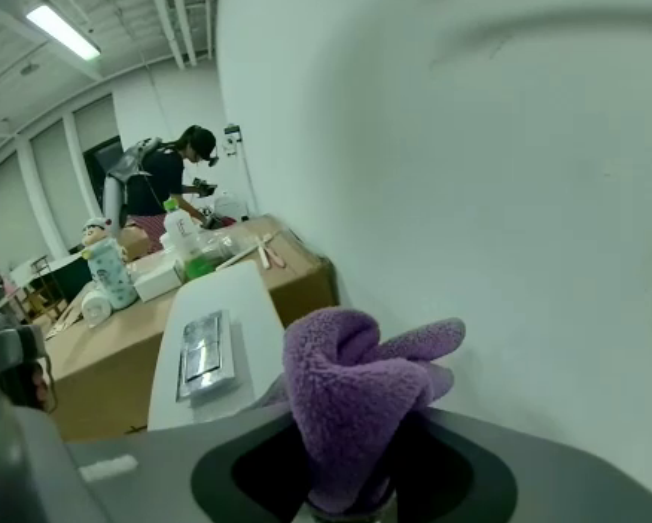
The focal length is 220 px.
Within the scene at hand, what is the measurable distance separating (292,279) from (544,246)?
14.65 inches

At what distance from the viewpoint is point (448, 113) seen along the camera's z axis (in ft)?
0.388

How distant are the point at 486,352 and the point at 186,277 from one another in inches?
23.82

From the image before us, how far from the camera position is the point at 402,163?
6.83 inches

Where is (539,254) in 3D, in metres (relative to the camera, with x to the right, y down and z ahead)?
(0.113, -0.008, 0.090)

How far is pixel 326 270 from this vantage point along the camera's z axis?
426 mm

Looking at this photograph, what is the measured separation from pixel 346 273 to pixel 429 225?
217 millimetres

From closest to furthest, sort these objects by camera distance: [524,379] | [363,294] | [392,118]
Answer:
1. [524,379]
2. [392,118]
3. [363,294]

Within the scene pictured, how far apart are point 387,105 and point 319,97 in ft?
0.474

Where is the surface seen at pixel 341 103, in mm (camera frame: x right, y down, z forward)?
(13, -173, 224)

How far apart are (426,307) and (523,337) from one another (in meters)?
0.097

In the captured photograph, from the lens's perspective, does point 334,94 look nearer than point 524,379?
No

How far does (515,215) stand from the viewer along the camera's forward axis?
3.89 inches

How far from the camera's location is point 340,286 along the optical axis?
0.421 meters

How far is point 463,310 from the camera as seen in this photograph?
0.506 feet

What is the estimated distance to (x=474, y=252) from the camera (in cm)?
13.3

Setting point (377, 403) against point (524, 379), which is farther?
point (524, 379)

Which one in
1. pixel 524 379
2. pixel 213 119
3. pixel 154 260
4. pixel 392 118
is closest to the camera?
pixel 524 379

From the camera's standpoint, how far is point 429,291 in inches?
7.42

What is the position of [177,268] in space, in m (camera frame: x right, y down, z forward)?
(-0.356, 0.010, 0.501)

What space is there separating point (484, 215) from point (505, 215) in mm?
14

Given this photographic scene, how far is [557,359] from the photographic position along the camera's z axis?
84mm

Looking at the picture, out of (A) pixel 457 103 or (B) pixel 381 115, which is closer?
(A) pixel 457 103
